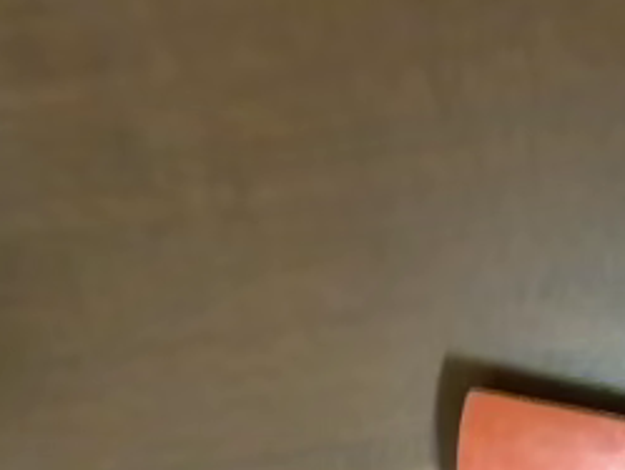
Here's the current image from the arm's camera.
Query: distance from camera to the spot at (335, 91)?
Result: Approximately 10.8 inches.
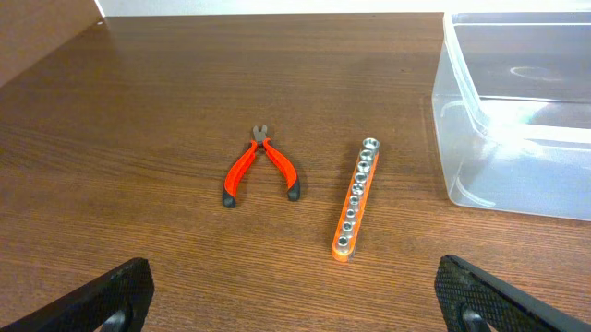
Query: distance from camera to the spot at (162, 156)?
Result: Approximately 13.0 inches.
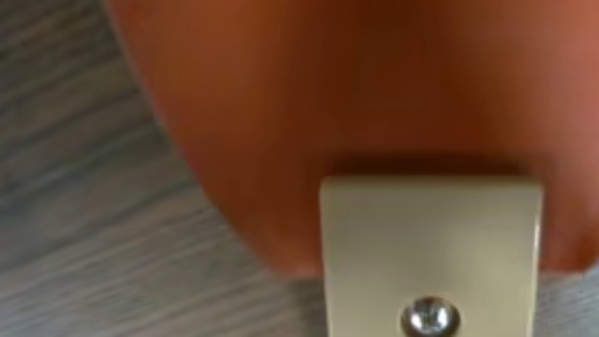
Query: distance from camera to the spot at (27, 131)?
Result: Approximately 4.9 inches.
